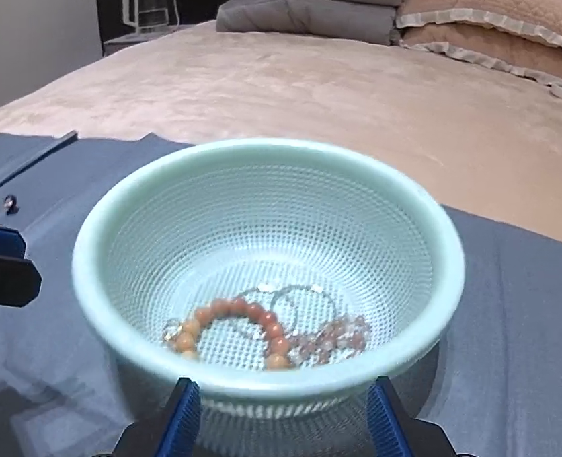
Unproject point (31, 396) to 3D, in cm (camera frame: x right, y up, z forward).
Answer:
(-15.3, -9.7, 20.3)

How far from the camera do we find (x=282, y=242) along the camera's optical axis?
1.004 ft

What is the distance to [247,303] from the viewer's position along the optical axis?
0.839ft

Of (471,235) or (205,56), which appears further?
(205,56)

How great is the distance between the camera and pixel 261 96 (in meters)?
0.628

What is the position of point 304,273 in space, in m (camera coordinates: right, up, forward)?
(0.017, -0.031, 0.288)

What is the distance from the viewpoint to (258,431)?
197 millimetres

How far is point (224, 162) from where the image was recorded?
0.288 m

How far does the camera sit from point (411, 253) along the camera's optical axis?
24.0 cm

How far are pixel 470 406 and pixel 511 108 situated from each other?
687mm

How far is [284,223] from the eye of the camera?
0.307m

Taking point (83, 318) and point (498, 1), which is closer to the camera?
point (83, 318)

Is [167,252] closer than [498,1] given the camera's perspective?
Yes

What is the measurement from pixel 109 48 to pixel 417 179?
5.309ft

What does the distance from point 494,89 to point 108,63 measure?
93.1 centimetres

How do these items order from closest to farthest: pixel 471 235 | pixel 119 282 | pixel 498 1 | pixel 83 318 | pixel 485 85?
1. pixel 119 282
2. pixel 83 318
3. pixel 471 235
4. pixel 485 85
5. pixel 498 1

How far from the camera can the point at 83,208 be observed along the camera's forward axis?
362mm

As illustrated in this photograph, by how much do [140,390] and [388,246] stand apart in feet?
0.583

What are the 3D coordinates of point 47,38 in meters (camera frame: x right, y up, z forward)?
(-1.132, 0.979, 1.648)

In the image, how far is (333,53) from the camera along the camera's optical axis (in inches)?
37.74

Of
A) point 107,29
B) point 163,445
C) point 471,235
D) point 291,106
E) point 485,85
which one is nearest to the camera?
point 163,445

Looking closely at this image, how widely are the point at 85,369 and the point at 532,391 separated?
11.06 inches

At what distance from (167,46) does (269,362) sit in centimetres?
109.2
